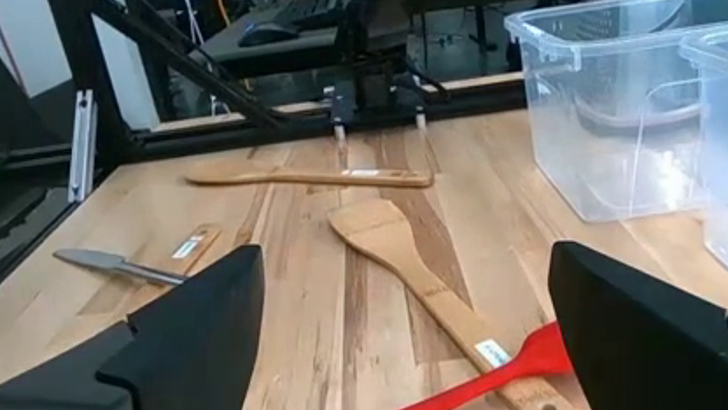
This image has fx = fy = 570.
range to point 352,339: 39 cm
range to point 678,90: 41 cm
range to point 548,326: 34 cm
